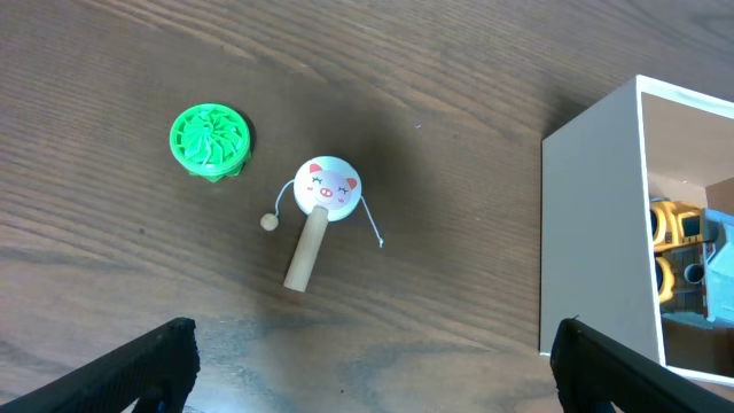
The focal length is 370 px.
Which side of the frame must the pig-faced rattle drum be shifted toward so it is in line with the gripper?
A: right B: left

A

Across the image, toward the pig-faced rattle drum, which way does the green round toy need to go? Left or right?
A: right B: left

A

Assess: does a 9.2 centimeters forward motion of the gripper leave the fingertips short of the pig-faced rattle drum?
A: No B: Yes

B

